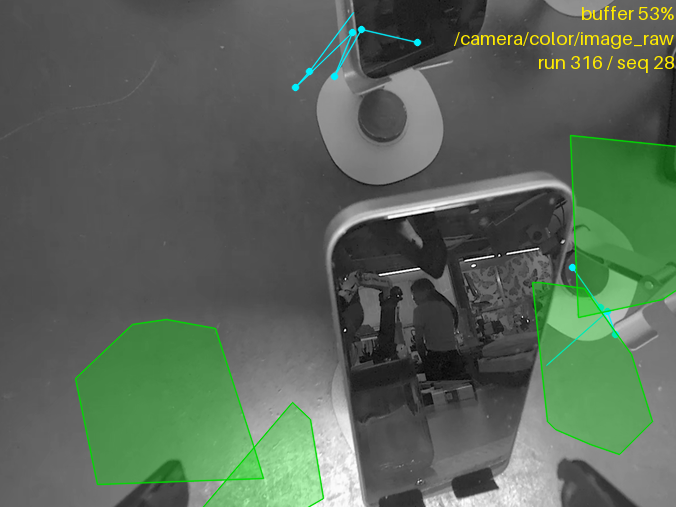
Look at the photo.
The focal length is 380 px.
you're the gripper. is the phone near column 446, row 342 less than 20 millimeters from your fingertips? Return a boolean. False
